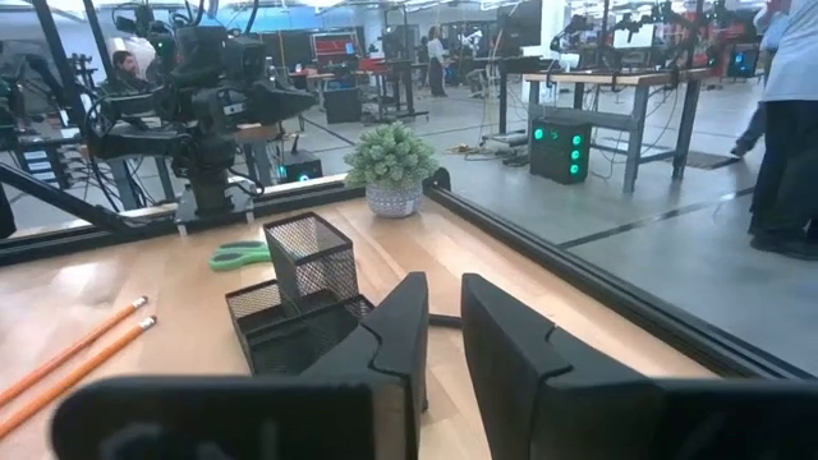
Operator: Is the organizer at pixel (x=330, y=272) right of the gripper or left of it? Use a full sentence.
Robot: In the photo, the organizer at pixel (x=330, y=272) is found to the left of the gripper.
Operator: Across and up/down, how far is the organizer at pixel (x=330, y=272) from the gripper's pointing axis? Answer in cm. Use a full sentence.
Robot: In the tool frame, pointing the fingers straight at the organizer at pixel (x=330, y=272) calls for a shift of 7.8 cm to the left and 10.7 cm down.
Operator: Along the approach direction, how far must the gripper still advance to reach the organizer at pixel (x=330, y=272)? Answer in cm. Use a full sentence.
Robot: Counting only the direction the gripper points, the organizer at pixel (x=330, y=272) is ahead of the jaw tips by 22.8 cm.
